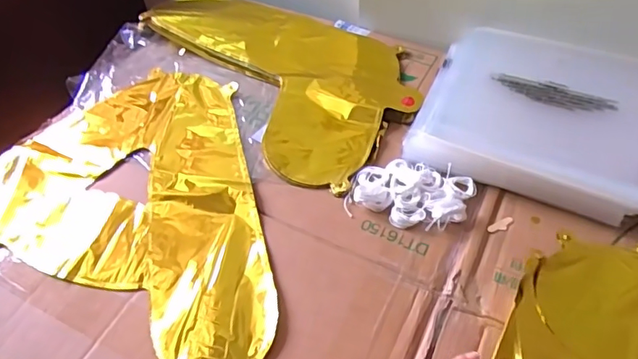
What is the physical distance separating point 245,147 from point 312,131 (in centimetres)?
7.5

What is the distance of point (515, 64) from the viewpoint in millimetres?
595

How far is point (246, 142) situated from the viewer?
0.557 metres

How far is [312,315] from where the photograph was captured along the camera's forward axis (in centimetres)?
42.8

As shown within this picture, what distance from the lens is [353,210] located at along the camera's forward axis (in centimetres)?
49.9

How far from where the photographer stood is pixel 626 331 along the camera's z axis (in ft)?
1.355

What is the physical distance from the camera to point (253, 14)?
73.2 cm

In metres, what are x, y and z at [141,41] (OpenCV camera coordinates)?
(-0.247, -0.191, 0.700)

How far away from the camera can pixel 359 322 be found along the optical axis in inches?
16.73

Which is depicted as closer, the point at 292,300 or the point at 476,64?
the point at 292,300

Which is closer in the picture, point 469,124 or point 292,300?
point 292,300

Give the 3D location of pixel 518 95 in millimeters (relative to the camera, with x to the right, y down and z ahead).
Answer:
(214, -91, 567)

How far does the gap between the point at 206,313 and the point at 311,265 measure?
10.0cm

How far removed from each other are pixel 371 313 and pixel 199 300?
147 millimetres

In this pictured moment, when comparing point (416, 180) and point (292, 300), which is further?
point (416, 180)

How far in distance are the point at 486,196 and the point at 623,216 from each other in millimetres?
114

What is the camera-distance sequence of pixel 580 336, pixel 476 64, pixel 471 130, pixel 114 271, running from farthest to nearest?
pixel 476 64
pixel 471 130
pixel 114 271
pixel 580 336

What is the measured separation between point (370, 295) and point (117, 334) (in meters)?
0.217

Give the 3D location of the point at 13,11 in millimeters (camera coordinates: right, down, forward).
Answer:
(-569, -312, 923)

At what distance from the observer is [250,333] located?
415 millimetres

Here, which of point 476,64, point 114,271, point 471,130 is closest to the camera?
point 114,271

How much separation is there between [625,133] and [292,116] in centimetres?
33.5

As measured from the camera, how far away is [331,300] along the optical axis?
0.438m
